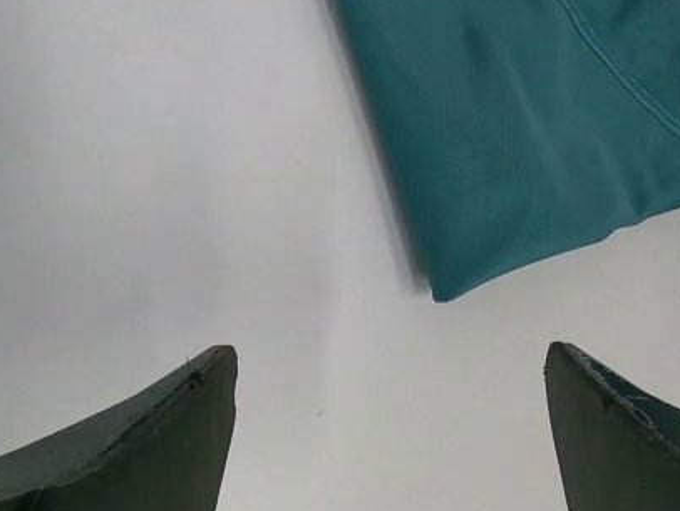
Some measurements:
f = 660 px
Between pixel (x=379, y=429) and pixel (x=9, y=206), the one lying at greater depth is pixel (x=379, y=429).
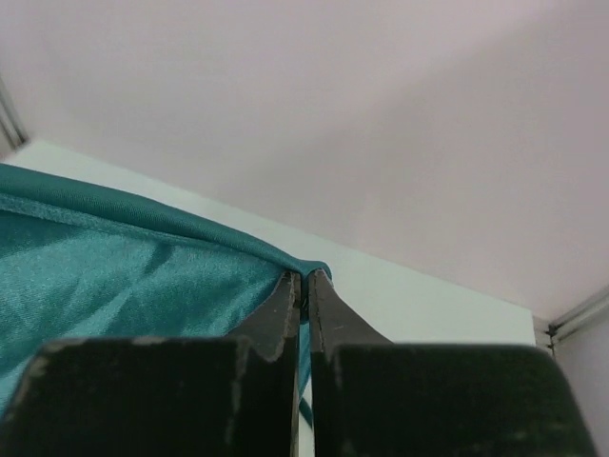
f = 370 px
Between pixel (x=231, y=46) and pixel (x=90, y=139), the one lying at greater depth is pixel (x=90, y=139).
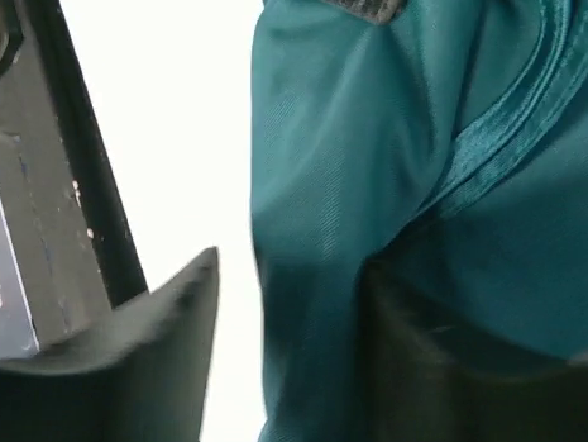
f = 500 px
Between pixel (x=24, y=34) and pixel (x=335, y=309), the one lying at greater depth is pixel (x=24, y=34).
